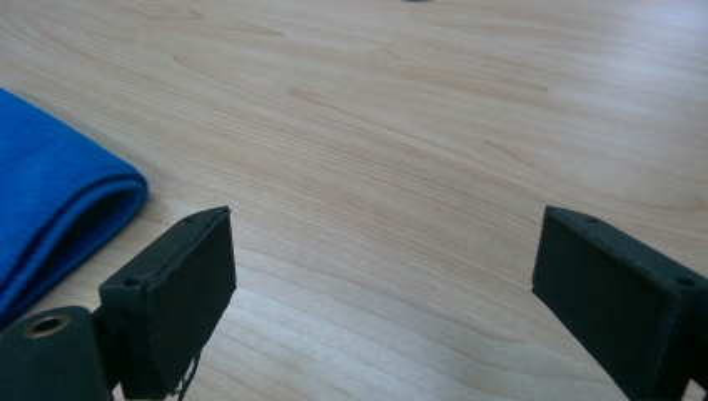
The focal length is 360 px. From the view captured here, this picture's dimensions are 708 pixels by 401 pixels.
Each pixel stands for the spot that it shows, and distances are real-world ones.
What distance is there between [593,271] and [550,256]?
0.014m

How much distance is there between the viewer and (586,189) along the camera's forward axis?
17.0cm

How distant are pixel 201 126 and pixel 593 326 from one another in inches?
7.74

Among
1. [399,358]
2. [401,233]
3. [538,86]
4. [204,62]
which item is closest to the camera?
[399,358]

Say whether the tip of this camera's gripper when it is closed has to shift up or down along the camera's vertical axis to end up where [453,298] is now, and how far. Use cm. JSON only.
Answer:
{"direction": "down", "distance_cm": 3.2}

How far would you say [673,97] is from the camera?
0.207 m

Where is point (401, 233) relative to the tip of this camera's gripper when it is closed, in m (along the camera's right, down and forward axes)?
(0.012, 0.008, 0.046)

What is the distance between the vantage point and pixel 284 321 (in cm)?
13.7

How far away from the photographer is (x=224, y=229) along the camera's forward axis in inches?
3.51

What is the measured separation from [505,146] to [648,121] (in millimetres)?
84

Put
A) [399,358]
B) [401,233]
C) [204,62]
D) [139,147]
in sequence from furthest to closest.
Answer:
[204,62] → [139,147] → [401,233] → [399,358]

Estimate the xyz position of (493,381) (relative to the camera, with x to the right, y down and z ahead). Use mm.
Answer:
(48, 62, 123)

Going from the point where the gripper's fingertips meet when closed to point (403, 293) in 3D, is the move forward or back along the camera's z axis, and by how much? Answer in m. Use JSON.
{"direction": "forward", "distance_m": 0.030}

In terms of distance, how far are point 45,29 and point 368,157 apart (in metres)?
0.271

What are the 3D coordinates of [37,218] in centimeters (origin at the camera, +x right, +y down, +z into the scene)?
(-11.9, 0.7, 13.5)

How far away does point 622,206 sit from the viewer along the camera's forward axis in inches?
6.45

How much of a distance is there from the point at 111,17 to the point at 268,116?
180 mm

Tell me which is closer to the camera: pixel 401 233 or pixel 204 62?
pixel 401 233

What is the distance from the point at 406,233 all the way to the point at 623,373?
0.096 m

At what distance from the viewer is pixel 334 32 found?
0.839 ft

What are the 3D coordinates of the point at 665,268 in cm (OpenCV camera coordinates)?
(5.6, 1.2, 6.5)

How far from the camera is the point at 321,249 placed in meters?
0.154

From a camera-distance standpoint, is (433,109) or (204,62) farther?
(204,62)

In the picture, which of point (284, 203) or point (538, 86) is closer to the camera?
point (284, 203)

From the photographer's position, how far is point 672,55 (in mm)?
231

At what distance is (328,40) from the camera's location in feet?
0.817

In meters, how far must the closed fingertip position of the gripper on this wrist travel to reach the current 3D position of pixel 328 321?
0.050
